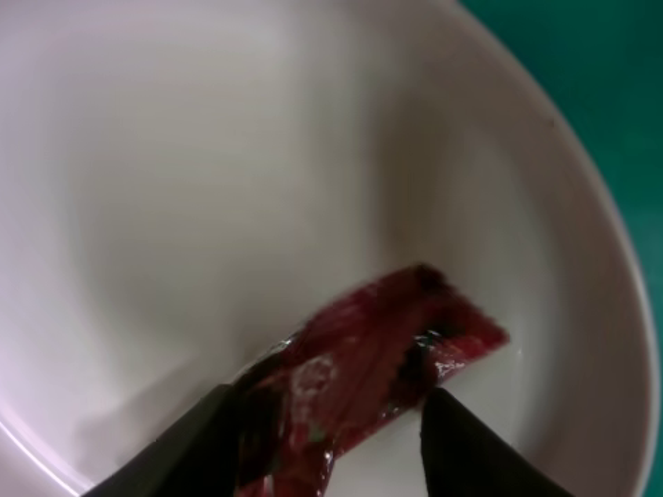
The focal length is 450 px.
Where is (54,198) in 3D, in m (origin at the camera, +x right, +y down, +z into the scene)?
(-0.064, -0.012, 0.103)

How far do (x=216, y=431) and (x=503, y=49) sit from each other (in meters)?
0.082

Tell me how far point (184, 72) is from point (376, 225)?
0.048 meters

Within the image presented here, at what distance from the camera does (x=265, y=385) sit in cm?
10.1

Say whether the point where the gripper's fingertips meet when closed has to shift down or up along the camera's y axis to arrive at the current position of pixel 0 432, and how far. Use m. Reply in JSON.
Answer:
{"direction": "down", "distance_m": 0.021}

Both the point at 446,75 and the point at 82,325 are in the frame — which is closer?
the point at 446,75

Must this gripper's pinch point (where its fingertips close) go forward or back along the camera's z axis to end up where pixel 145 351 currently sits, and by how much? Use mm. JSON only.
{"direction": "forward", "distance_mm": 24}

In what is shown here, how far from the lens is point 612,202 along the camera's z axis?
0.081m

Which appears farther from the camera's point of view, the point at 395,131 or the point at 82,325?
the point at 82,325

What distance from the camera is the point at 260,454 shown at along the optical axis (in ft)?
0.332

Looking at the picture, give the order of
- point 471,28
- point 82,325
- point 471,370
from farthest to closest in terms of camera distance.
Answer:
1. point 82,325
2. point 471,370
3. point 471,28

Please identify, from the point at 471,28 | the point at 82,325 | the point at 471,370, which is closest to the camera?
the point at 471,28

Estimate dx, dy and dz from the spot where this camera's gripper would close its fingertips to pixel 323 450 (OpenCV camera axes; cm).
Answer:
(-0.1, 1.1, 0.6)

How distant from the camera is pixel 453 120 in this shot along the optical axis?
0.273 feet

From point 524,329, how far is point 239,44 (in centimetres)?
8.0

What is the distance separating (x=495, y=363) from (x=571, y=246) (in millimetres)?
30

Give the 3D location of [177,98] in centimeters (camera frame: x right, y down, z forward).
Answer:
(-3.0, -3.0, 8.8)

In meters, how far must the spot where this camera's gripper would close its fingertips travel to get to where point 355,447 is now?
0.020

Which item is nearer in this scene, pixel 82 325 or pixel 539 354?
pixel 539 354

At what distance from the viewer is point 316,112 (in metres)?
0.085

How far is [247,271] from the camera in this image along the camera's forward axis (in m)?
0.102

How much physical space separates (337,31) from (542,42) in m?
0.035

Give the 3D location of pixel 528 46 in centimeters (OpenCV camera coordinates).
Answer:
(3.3, -3.4, 7.6)

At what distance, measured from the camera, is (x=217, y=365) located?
11.5 centimetres

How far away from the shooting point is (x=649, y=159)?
0.256ft

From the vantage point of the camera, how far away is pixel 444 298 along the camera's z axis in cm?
9.2

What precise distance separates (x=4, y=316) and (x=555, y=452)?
14.4cm
